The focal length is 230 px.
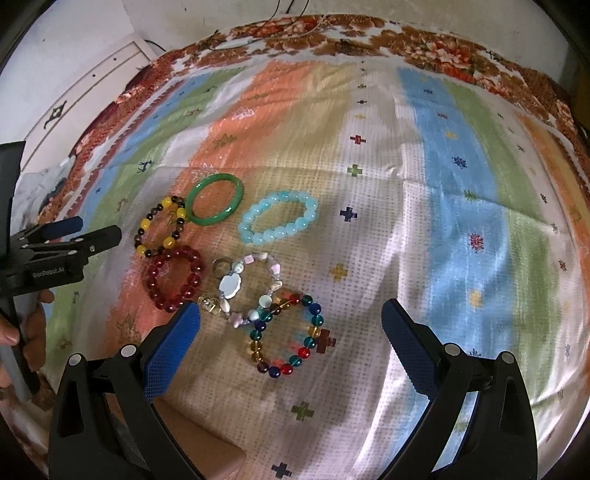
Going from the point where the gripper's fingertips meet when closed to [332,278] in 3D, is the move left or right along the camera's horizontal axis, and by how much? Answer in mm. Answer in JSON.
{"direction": "right", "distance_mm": 31}

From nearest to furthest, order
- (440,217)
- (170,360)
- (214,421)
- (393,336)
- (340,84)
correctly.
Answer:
(170,360) → (393,336) → (214,421) → (440,217) → (340,84)

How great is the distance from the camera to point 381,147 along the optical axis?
0.244 metres

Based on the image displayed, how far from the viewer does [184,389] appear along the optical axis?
15.2cm

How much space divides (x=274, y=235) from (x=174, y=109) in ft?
1.472

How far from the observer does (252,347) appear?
164 mm

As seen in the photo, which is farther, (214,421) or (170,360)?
(214,421)

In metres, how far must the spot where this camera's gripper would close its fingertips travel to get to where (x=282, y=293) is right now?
0.060

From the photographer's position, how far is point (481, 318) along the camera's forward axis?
0.479 feet

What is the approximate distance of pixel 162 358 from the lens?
6.8cm

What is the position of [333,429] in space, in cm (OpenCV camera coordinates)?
(2.9, 13.7, 12.2)

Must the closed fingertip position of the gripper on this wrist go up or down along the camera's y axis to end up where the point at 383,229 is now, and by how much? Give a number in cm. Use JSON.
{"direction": "up", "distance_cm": 4.8}

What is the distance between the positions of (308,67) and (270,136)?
273mm

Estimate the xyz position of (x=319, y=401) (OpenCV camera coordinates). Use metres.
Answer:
(0.018, 0.118, 0.137)

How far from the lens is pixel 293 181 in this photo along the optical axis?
0.790ft

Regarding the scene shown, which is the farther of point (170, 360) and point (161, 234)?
point (161, 234)

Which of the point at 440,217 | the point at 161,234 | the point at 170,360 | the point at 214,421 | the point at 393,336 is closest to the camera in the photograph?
the point at 170,360

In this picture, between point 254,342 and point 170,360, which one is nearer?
point 170,360

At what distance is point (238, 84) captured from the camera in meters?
0.401

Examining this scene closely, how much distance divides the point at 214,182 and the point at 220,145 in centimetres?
7.7

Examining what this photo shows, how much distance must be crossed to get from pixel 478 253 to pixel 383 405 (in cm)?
16.8

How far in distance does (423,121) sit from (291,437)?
1.334 ft

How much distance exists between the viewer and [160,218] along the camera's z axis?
0.249 meters

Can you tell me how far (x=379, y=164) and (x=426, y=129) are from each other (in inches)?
4.80

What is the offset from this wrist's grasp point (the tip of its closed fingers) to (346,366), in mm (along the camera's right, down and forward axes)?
(38, 57, 20)

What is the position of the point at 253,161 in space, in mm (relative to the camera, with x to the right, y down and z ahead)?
(-50, -100, 268)

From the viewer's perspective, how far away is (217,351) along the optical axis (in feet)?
0.553
